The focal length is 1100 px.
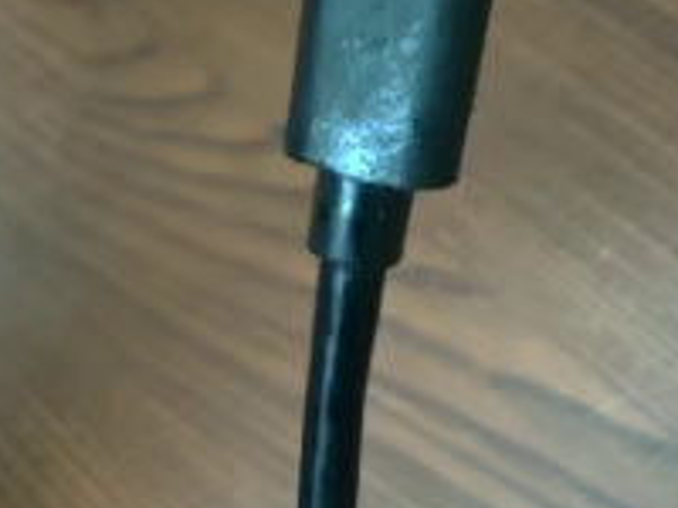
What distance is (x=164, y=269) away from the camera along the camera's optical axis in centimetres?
36.4

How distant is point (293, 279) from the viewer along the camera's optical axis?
34.4 centimetres

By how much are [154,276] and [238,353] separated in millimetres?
42

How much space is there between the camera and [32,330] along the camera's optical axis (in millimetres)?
382

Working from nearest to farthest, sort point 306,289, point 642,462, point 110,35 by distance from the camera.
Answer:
point 642,462 → point 306,289 → point 110,35

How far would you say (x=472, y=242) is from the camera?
323 mm

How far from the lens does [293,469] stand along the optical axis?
33.3cm

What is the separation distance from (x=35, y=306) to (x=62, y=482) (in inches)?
2.46

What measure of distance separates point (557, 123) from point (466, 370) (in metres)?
0.07

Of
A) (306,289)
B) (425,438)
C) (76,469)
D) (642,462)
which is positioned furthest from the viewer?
(76,469)

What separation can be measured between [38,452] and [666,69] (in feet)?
0.77

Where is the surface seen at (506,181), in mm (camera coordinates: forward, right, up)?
(322, 48, 21)

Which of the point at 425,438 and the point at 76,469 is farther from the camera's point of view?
the point at 76,469

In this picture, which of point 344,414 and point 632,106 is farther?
point 632,106

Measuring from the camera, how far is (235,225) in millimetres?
356

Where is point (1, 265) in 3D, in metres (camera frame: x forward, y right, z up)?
(0.393, -0.120, -0.005)

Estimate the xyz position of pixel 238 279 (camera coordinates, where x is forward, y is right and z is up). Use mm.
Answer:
(352, -32, -9)

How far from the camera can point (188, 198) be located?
365mm

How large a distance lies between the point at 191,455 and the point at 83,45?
0.15m

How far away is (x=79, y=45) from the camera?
395 mm

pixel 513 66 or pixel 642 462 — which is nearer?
pixel 642 462

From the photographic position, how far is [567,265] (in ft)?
1.02

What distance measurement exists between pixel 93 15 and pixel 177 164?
0.07m
